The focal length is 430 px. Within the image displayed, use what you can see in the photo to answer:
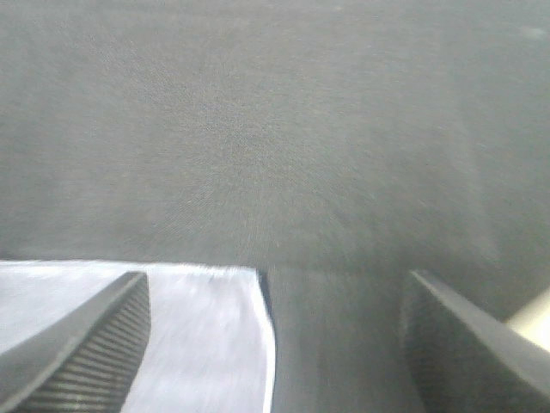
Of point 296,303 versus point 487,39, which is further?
point 487,39

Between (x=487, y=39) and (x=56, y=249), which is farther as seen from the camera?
(x=487, y=39)

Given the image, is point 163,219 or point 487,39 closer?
point 163,219

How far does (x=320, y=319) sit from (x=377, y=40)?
28.7 cm

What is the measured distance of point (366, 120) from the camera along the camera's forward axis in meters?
0.39

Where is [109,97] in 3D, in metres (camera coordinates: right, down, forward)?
(-0.155, -0.088, 0.404)

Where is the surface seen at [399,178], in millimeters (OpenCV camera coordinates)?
(106, -11, 367)

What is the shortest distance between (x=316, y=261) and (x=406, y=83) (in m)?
0.20

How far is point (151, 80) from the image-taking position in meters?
0.41

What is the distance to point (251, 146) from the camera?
380mm

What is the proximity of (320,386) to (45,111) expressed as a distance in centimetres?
33.3

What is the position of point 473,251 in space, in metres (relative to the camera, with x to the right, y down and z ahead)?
(0.154, 0.047, 0.337)

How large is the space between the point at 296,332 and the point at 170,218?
13.3cm

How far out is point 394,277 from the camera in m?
0.33

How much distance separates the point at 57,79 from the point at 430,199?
36.0 cm

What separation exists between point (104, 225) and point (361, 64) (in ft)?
0.92

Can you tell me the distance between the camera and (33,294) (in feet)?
1.06

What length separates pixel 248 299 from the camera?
0.32 m

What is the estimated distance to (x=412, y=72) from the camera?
420mm

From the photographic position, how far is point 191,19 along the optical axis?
0.45m

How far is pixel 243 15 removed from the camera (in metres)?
0.46
